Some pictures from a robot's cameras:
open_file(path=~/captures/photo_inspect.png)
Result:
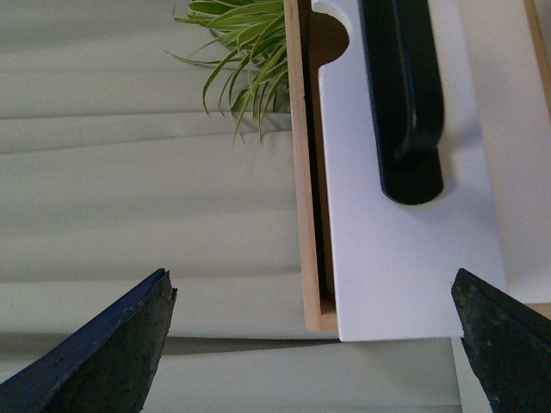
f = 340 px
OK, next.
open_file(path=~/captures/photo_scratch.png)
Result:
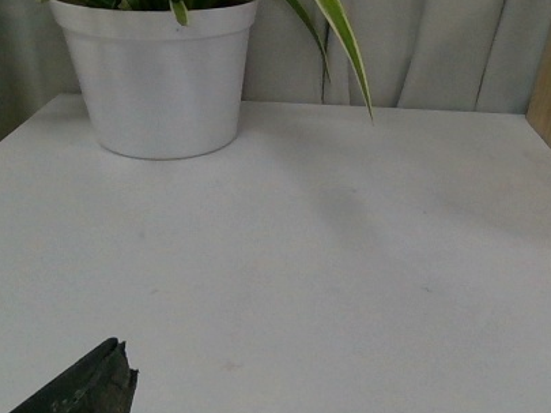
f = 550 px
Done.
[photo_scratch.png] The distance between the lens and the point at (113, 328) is 31.3 cm.
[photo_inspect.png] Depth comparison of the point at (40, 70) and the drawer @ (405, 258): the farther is the point at (40, 70).
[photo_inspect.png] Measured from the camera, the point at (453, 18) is 18.2 cm away.
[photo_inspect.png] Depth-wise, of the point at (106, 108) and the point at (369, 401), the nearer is the point at (369, 401).
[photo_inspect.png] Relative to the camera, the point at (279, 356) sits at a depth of 46.0 cm.
